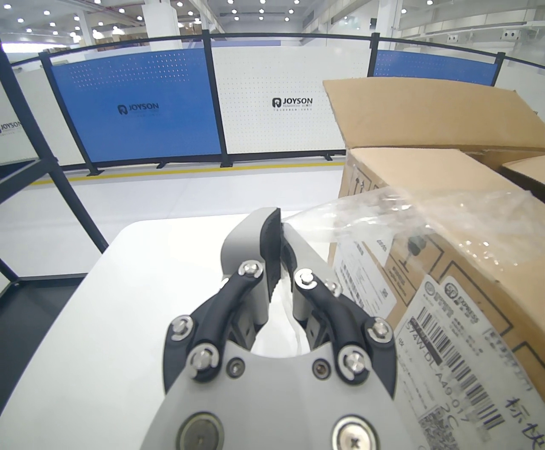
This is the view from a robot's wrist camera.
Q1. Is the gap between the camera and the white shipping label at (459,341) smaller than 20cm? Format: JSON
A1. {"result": true}

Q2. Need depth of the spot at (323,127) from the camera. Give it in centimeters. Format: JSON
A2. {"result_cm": 215.2}

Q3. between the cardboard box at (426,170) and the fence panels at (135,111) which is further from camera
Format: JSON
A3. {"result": "fence panels"}

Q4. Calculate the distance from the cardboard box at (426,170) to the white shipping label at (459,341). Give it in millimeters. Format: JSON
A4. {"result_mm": 116}

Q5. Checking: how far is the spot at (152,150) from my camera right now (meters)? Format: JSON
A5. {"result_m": 2.124}

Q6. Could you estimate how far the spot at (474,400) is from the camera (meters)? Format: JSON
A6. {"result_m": 0.075}

